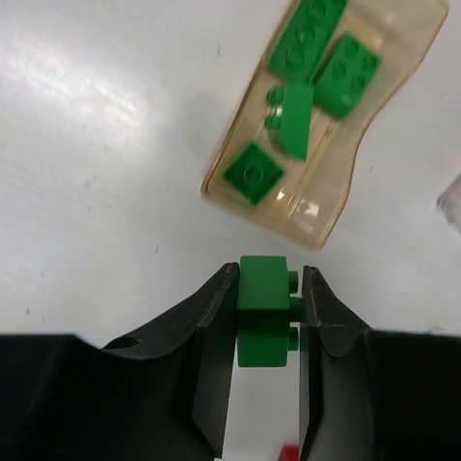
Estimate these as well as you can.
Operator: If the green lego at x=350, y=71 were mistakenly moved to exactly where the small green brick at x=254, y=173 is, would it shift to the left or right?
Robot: Left.
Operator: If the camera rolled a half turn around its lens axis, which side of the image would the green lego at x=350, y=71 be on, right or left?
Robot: Left.
